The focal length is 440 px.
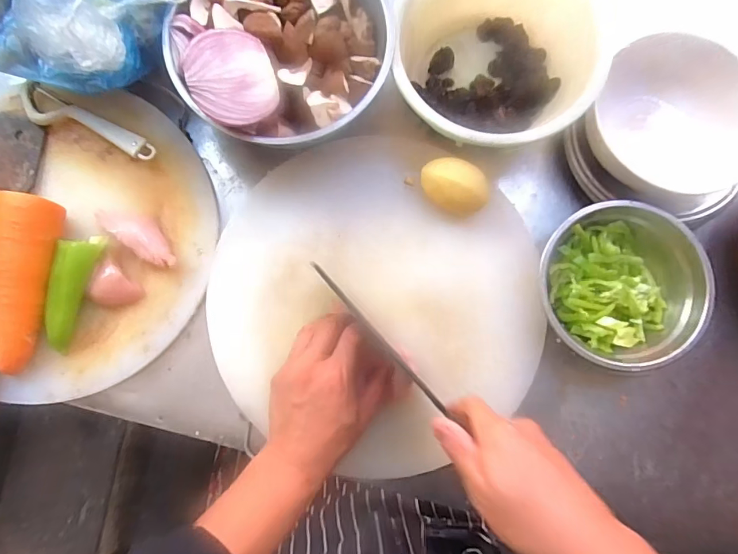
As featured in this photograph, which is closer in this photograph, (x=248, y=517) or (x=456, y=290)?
(x=248, y=517)

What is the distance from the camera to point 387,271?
1.604ft

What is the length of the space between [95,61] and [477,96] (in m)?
0.40

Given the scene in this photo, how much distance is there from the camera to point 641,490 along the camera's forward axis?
492 millimetres

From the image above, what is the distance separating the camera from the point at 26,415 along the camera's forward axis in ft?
3.48

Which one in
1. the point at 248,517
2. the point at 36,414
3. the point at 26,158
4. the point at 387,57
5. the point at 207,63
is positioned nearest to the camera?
the point at 248,517

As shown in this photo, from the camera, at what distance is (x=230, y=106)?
0.41 metres

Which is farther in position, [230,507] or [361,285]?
[361,285]

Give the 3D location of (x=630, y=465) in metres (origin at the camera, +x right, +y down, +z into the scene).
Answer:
(0.279, 0.201, 0.493)

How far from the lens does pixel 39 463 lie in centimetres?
103.5

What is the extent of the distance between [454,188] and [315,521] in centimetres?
51.7

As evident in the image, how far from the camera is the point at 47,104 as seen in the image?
0.49m

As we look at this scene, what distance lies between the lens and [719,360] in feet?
1.64

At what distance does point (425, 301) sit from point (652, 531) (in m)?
0.34

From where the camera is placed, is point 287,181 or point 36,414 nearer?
point 287,181

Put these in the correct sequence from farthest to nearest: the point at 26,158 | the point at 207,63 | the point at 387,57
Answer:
the point at 26,158 → the point at 387,57 → the point at 207,63

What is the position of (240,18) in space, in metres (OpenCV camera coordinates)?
(-0.135, -0.271, 0.443)

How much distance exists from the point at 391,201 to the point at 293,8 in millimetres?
235

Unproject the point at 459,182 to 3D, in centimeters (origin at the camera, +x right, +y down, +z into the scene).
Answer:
(9.4, -10.1, 46.7)

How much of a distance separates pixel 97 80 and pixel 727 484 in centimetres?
79.5

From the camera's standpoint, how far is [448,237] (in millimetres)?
503

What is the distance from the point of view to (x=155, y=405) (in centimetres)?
47.3

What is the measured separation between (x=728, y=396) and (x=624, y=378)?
12.2cm
